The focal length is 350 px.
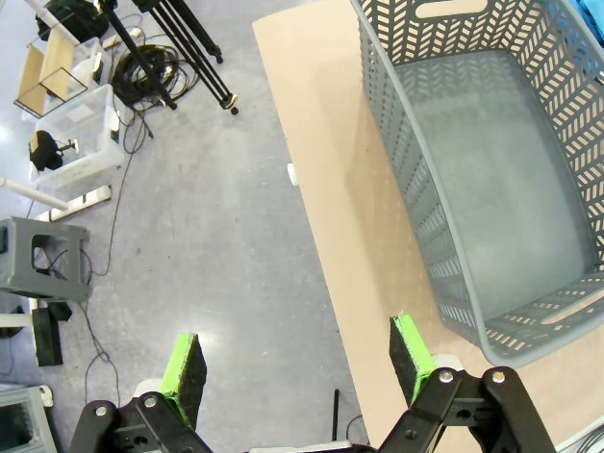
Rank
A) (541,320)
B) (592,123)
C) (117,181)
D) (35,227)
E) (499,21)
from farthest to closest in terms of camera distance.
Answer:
(117,181)
(35,227)
(499,21)
(592,123)
(541,320)

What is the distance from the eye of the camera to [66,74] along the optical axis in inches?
50.42

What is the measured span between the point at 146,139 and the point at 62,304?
85.5cm

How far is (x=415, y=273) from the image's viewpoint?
30.9cm

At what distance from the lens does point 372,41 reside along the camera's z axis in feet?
0.72

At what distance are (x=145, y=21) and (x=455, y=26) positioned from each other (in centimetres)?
195.3

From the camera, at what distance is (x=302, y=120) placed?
35.4 cm

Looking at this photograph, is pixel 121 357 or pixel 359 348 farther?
pixel 121 357

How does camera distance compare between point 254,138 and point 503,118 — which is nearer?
point 503,118

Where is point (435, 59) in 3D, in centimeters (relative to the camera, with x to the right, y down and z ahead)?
(15.1, -19.0, 34.3)

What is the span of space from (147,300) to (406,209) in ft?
4.03

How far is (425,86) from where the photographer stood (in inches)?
13.30

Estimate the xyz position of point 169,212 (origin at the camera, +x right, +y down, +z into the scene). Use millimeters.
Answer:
(-530, -58, 1328)

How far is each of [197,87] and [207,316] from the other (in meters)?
0.99

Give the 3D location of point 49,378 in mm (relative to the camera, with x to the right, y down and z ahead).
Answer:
(-1252, 751, 1278)

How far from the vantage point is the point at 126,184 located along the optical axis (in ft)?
4.56

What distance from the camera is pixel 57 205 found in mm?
1305

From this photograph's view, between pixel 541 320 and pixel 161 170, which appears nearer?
pixel 541 320

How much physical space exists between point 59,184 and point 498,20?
1804 millimetres

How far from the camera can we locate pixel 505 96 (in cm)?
32.4

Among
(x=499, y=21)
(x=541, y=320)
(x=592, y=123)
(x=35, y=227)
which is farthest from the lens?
(x=35, y=227)

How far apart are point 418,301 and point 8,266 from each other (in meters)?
1.35

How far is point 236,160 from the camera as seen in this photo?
132.7 cm
